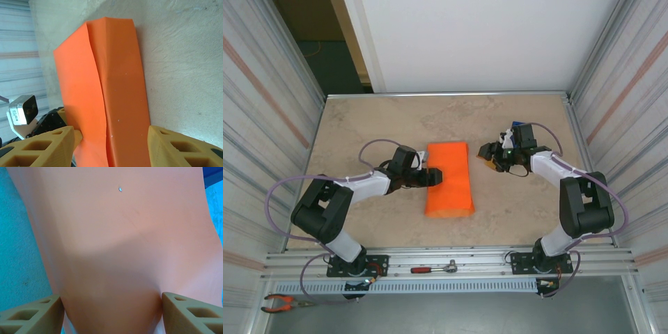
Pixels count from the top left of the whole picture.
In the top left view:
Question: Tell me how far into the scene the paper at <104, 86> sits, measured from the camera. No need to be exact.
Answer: About 15 cm.

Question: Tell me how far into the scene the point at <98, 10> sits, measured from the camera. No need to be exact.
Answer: About 24 cm.

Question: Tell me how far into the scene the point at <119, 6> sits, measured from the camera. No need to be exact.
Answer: About 20 cm.

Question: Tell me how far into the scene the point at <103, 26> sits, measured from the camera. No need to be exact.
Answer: About 14 cm.

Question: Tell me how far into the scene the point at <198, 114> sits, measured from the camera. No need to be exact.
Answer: About 14 cm.

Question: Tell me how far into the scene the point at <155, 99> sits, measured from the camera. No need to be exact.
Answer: About 18 cm.

